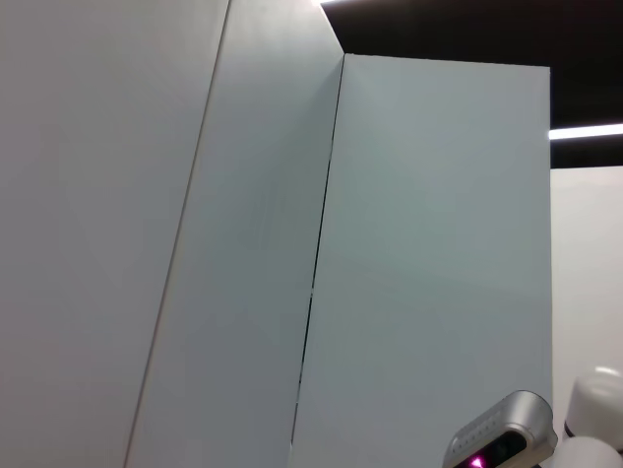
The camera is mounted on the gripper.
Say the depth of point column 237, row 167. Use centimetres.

The depth is 79.6 cm.

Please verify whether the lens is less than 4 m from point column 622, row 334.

Yep.

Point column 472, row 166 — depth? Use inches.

Roughly 43.2 in.

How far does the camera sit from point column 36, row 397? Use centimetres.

49.1 cm or so.

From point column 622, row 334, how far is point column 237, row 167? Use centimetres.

Somewhere around 250.6 cm.

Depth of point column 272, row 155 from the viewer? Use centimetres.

89.4 cm from the camera.

